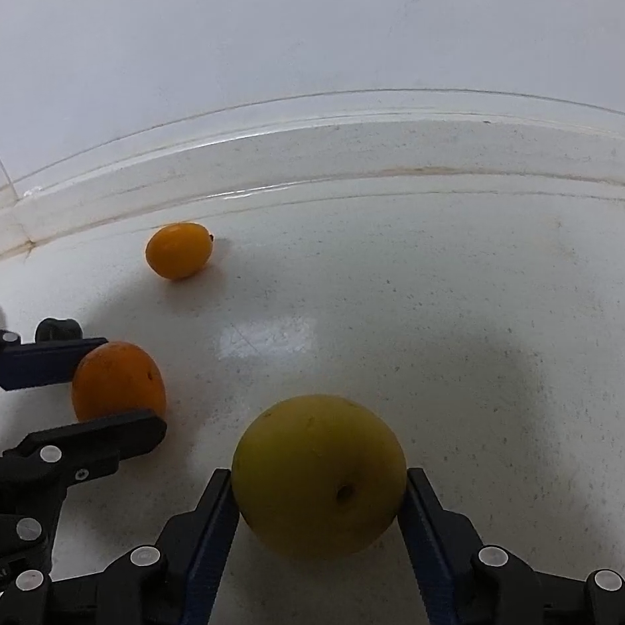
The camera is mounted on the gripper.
Determine the physical width of the big yellow pear-like fruit @ <317, 470>. Answer in cm. 4.6
